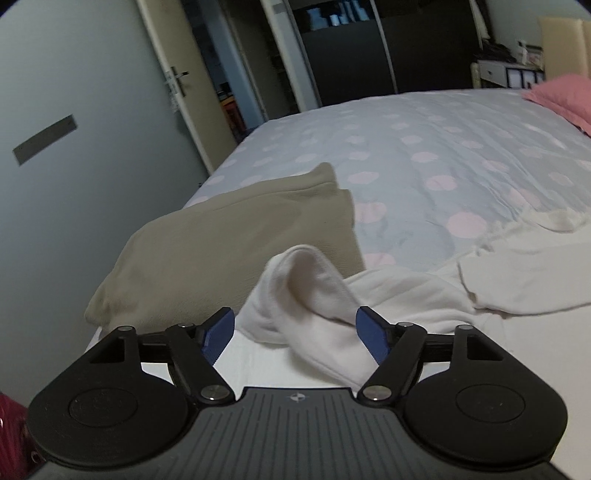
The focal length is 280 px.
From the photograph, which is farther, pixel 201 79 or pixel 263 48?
pixel 263 48

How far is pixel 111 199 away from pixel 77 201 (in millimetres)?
236

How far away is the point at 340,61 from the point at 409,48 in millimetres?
620

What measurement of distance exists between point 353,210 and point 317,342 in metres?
0.324

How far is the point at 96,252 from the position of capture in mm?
1168

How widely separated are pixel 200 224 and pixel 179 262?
0.295 ft

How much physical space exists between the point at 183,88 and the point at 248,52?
1.958 m

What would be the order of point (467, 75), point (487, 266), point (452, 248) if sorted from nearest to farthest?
point (487, 266)
point (452, 248)
point (467, 75)

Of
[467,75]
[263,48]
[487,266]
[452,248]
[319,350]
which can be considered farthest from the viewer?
[263,48]

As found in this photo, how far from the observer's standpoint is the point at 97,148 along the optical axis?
1.154m

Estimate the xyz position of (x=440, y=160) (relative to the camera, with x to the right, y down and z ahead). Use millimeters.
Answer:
(343, -206, 576)

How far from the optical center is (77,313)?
1.015 meters

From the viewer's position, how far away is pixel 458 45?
1555 mm

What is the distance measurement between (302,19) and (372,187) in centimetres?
215.7

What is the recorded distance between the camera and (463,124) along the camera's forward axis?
74.2 cm

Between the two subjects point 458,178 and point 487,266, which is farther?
point 458,178

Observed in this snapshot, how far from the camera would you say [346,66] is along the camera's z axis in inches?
77.31

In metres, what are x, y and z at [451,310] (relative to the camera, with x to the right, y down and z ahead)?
(0.175, 0.073, 0.272)

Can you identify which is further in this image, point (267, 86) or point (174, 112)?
point (267, 86)

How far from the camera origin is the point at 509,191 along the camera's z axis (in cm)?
41.9

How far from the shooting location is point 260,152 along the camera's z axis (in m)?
1.009

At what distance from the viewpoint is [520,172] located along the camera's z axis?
0.454m

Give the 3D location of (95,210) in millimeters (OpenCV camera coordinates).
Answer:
(-1073, -192, 1168)
